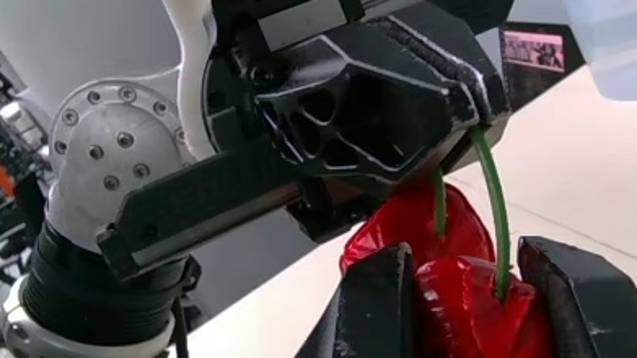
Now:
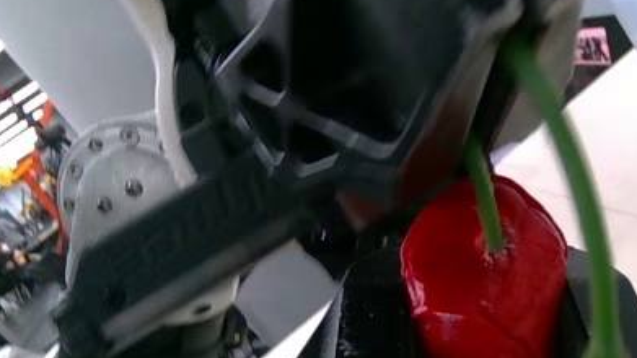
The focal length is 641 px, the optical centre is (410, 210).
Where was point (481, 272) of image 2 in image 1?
moved
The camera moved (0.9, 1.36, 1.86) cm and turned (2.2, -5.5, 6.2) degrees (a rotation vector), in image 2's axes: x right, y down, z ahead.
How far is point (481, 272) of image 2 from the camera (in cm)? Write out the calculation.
Same point in image 1: it moved, so can't triangulate
Depth by eye ≈ 7.0 cm
